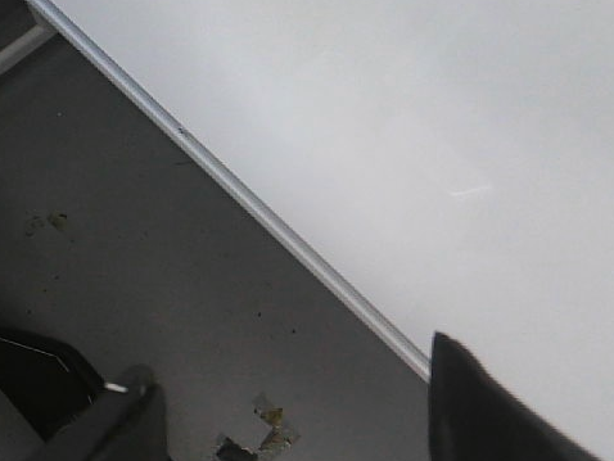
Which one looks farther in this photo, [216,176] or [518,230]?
[216,176]

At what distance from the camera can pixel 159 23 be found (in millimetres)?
449

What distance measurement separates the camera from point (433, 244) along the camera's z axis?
39.7cm

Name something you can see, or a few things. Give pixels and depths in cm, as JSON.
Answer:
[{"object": "floor", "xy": [139, 275], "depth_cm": 111.7}]

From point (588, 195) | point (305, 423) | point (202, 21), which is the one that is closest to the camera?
point (588, 195)

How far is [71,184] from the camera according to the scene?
3.812 ft

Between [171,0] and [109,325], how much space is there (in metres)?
0.77

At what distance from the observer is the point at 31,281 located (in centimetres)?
109.7

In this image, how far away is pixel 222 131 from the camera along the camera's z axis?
0.46m

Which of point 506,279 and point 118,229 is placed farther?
point 118,229

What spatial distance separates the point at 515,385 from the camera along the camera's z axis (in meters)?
0.41

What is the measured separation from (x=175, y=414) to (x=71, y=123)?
577mm

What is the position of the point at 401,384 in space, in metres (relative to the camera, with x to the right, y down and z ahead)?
(0.161, 0.263, 1.086)

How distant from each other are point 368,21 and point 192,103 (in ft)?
0.54

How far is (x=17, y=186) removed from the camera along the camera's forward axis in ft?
3.78

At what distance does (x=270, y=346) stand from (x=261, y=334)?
0.03 m

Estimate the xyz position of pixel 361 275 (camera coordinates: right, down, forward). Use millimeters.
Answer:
(38, 32, 445)

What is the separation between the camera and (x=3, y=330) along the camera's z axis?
40.32 inches
